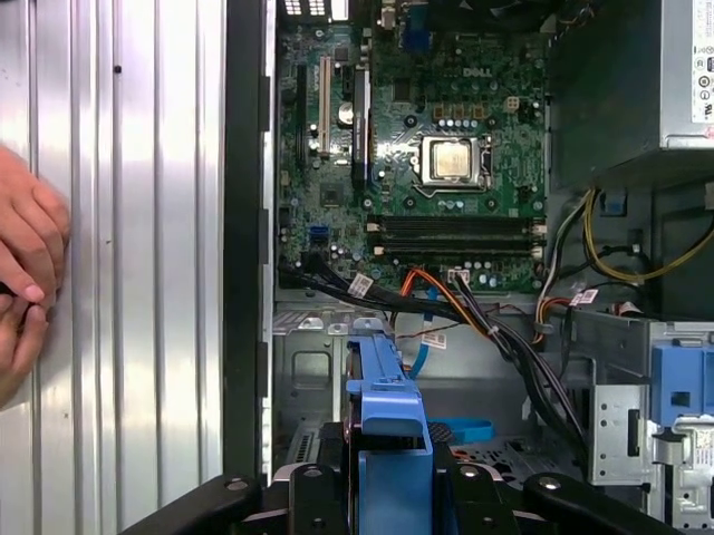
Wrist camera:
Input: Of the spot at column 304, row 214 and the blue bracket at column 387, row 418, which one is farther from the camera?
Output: the spot at column 304, row 214
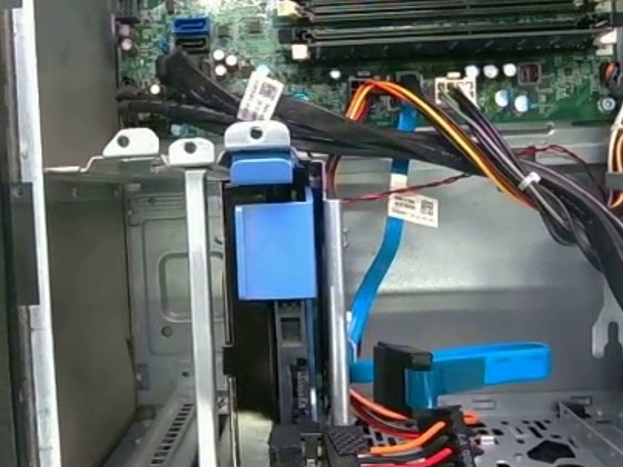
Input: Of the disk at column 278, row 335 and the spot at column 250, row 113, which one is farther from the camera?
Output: the spot at column 250, row 113
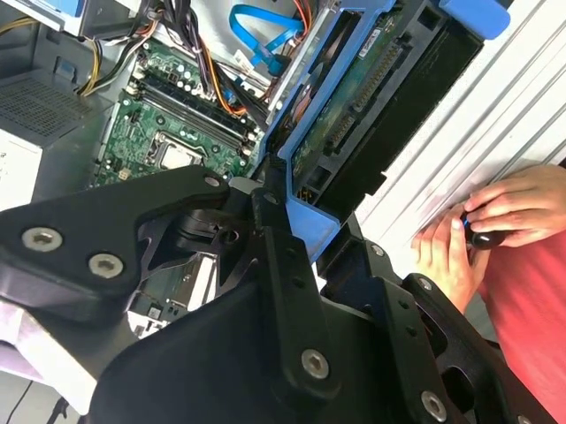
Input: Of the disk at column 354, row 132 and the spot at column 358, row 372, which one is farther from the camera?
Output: the disk at column 354, row 132
